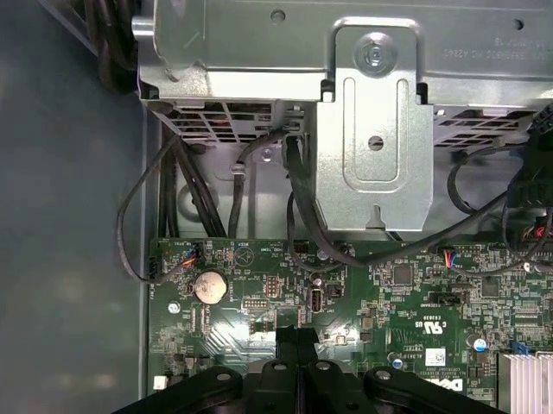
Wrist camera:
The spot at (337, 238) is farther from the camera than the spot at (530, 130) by 4.7 centimeters.
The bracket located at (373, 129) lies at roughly 14.0 centimeters from the camera.
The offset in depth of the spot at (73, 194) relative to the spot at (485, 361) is -8.2 centimeters.
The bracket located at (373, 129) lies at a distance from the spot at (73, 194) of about 12.5 centimeters.
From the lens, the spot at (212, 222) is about 23.1 centimeters away.
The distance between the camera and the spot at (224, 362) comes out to 21.9 centimeters.
